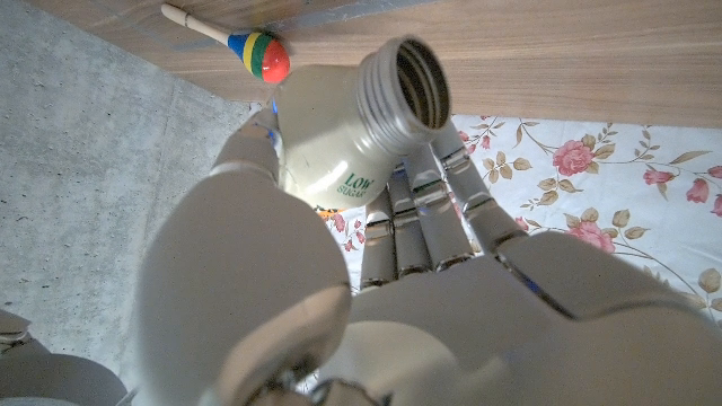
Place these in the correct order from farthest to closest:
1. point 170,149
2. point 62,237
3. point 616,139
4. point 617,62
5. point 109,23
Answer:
point 170,149
point 62,237
point 109,23
point 616,139
point 617,62

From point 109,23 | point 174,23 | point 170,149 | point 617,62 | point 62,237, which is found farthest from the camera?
point 170,149

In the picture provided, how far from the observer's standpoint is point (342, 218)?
60.4cm

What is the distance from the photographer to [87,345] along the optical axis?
2.280ft

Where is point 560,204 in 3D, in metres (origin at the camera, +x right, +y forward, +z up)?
(0.309, 0.380, 0.007)

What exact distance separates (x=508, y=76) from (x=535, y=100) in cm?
7.4

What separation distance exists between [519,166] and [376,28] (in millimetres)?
302

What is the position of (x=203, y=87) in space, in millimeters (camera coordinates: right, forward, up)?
(-457, 755, 338)

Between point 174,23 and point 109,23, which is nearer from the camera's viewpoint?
point 174,23

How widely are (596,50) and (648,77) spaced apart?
7.3cm

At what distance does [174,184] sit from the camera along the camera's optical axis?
780 mm

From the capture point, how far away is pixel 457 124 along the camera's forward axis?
47.2 centimetres

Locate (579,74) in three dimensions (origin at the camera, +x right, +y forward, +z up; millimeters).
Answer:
(250, 280, 138)

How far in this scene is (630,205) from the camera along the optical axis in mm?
340

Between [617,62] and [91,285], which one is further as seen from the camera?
[91,285]

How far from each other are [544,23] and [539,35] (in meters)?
0.017

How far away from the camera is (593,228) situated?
14.03 inches

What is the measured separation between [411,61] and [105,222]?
90.1 cm

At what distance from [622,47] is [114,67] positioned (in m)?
0.939

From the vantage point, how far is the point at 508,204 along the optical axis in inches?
16.44

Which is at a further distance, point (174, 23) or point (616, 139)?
point (174, 23)

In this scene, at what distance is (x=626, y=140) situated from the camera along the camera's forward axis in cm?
34.7

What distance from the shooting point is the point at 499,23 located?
0.240 metres
